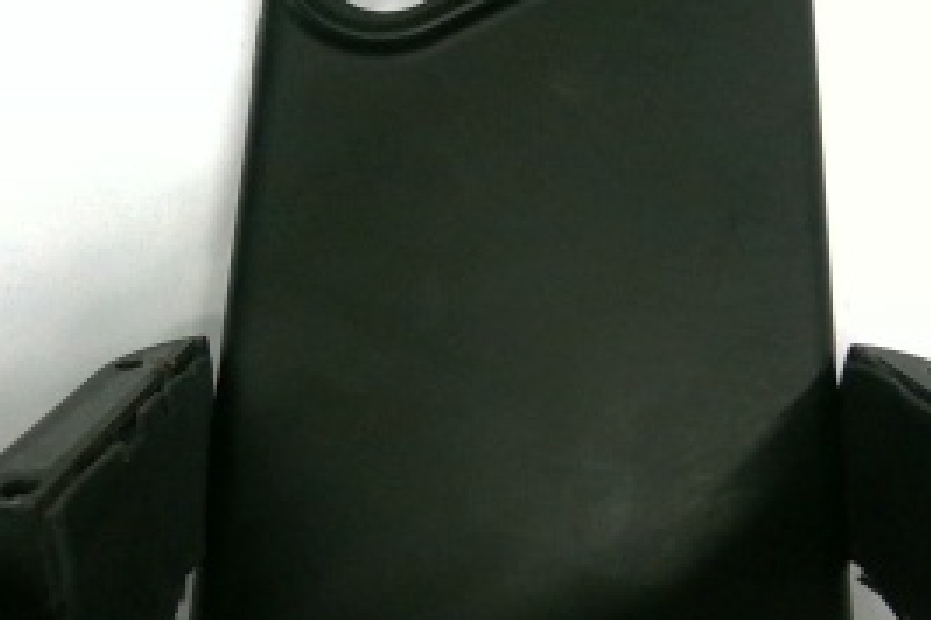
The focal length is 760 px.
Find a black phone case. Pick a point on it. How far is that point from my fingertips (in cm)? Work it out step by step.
Where the fingertips would meet: at (516, 411), depth ~ 11.4 cm
Black phone case: at (526, 590), depth ~ 8.2 cm
Ahead = object depth - fingertip depth = 8.2 - 11.4 = -3.2 cm
Right of the fingertips ~ -0.1 cm
Down from the fingertips ~ 1.7 cm
Total distance = sqrt(ahead**2 + right**2 + down**2) = sqrt((-3.2)**2 + (-0.1)**2 + 1.7**2) = 3.6 cm
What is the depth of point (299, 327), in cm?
8.6
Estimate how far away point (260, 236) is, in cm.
8.8
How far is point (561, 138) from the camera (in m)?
0.090
